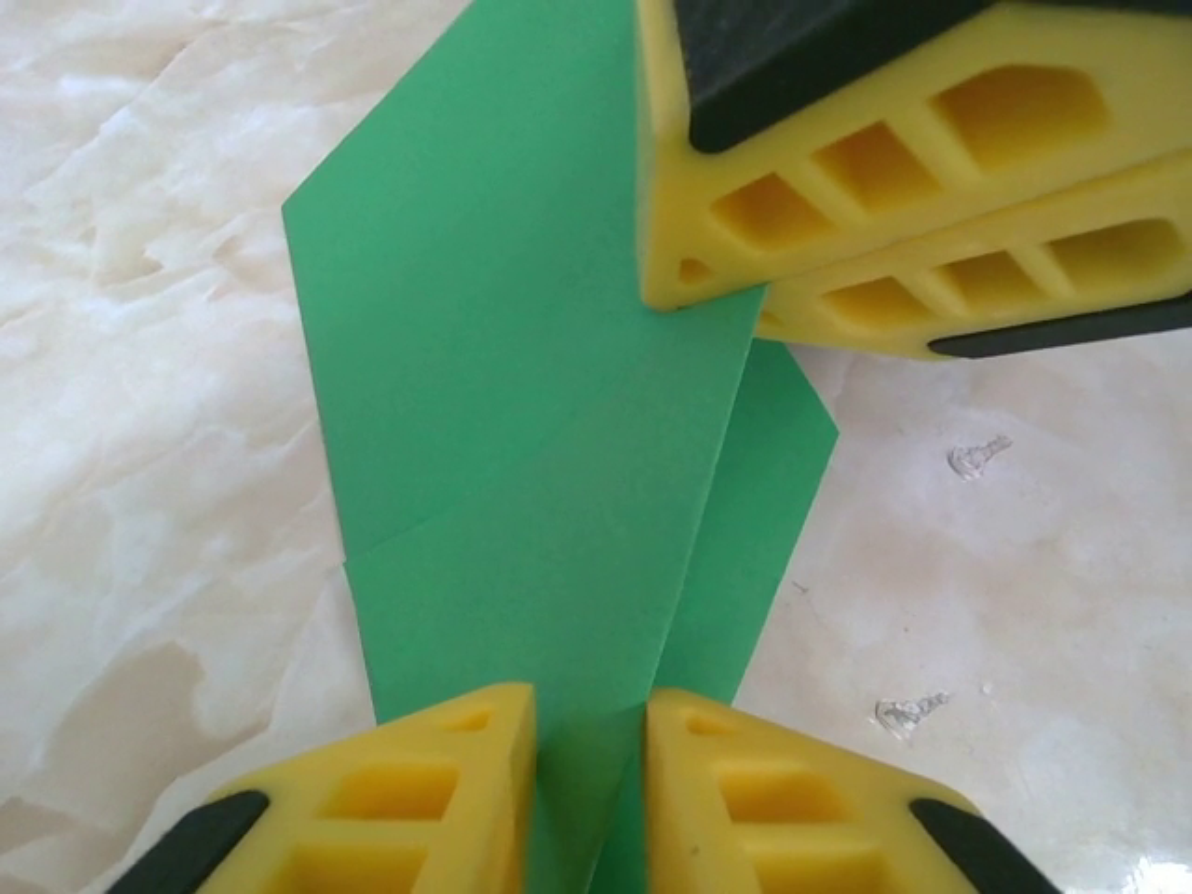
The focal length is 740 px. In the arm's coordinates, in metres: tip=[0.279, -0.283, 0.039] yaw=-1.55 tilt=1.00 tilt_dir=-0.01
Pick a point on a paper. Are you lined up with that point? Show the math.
Paper: pixel (522, 410)
Where the gripper would land if lowered vertically: (589, 722)
Offset right in the image ≈ -0.011 m
Offset up in the image ≈ 0.048 m
Image right, in the arm's axes = (cos(yaw), sin(yaw)) = (cos(-1.55), sin(-1.55)) = (0.021, -1.000)
Image up, in the arm's axes = (-sin(yaw), cos(yaw)) = (1.000, 0.021)
Move = offset right × image right + offset up × image up = -0.011 × (0.021, -1.000) + 0.048 × (1.000, 0.021) = (0.048, 0.012) m
Goal = tip + move = (0.279, -0.283) + (0.048, 0.012) = (0.327, -0.271) m
Length of the move = √(0.048² + 0.012²) = 0.049 m
Lined up (within 0.02 m)? 0.049 ≥ 0.02, so no
